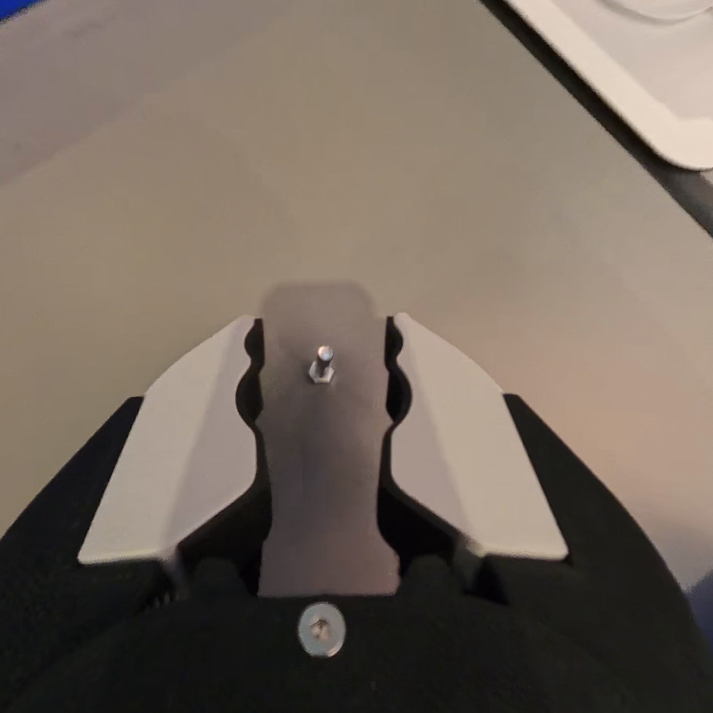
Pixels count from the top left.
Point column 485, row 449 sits 3.3 inches from the camera.
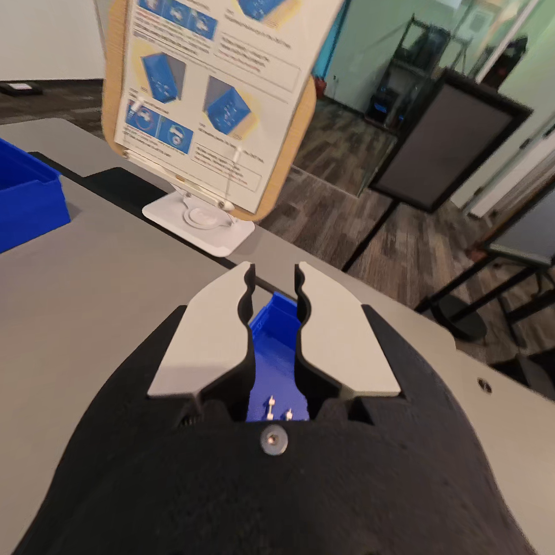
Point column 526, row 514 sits 15.1 inches from the camera.
